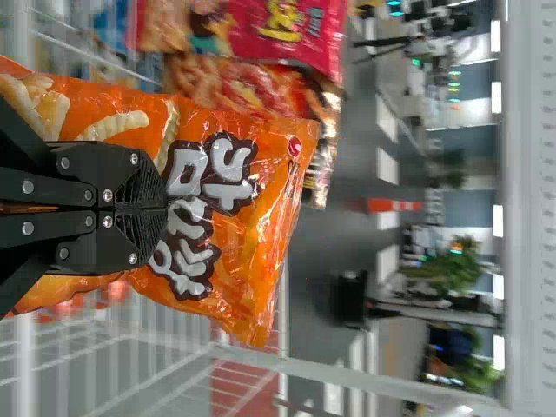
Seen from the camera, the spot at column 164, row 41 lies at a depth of 356 mm.
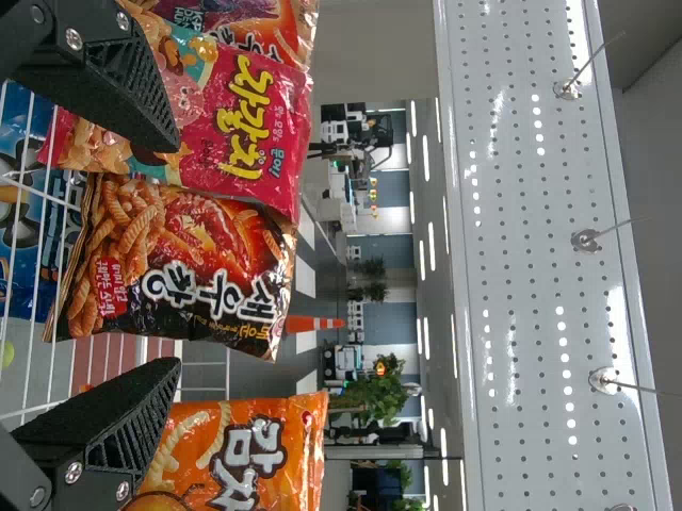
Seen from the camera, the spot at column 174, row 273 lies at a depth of 376 mm.
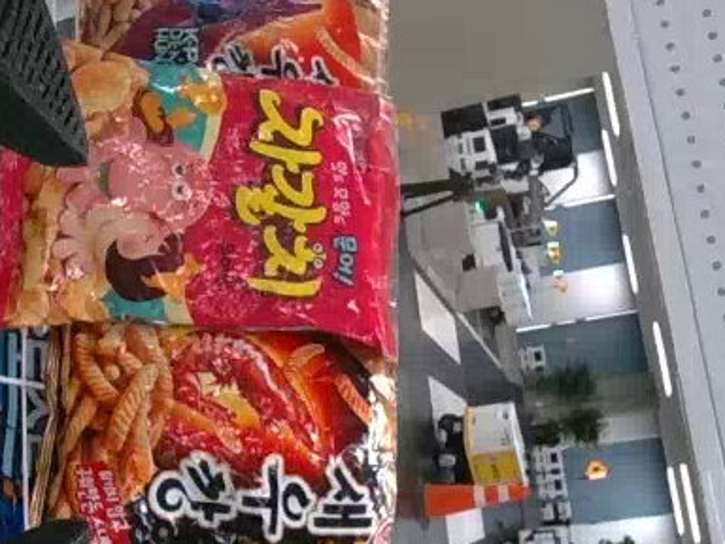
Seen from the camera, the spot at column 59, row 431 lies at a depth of 398 mm.
